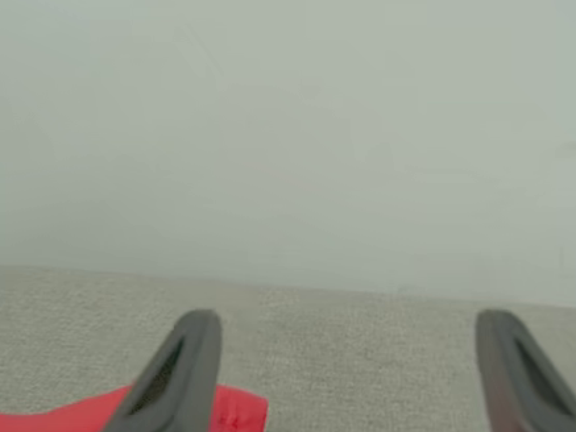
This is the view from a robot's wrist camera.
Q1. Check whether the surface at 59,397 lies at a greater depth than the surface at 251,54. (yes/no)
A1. no

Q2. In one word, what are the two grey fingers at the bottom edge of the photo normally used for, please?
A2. Grasping

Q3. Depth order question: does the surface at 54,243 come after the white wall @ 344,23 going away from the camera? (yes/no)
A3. yes

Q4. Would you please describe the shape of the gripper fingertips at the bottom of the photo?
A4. They are narrow with rounded ends.

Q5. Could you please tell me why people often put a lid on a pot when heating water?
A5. A lid keeps heat in, so the water boils sooner.

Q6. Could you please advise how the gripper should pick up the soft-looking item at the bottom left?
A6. Pinch a fold of it gently between the fingers and lift slowly.

